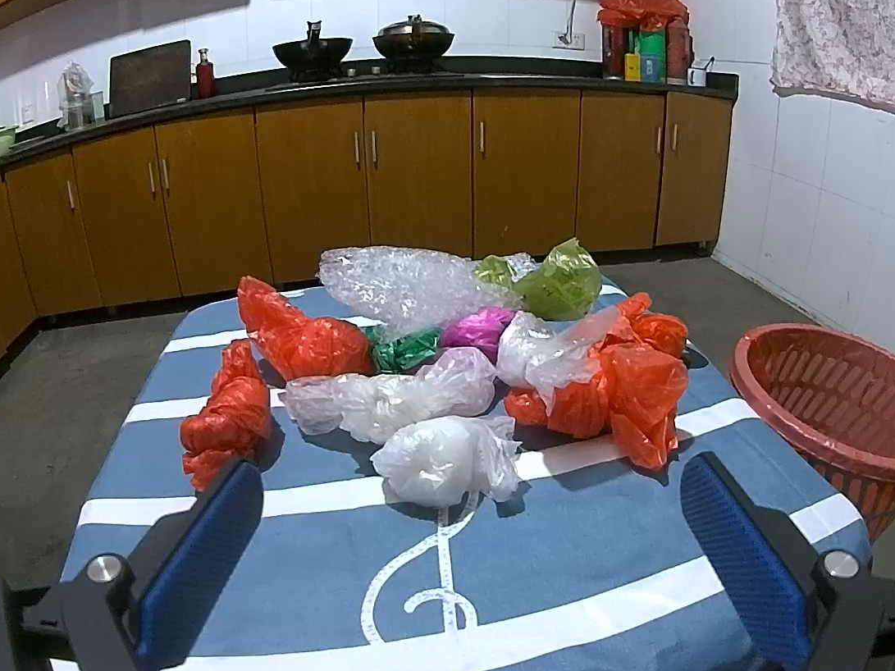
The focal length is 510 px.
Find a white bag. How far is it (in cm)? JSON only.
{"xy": [449, 462], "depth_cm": 30.1}
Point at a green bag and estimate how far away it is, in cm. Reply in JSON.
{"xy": [560, 277], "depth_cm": 45.9}
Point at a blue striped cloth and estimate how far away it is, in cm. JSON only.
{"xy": [331, 564], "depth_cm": 26.8}
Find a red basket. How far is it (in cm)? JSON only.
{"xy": [847, 413], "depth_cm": 52.1}
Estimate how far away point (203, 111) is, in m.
1.437
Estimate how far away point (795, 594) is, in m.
0.061
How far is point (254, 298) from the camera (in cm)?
43.2
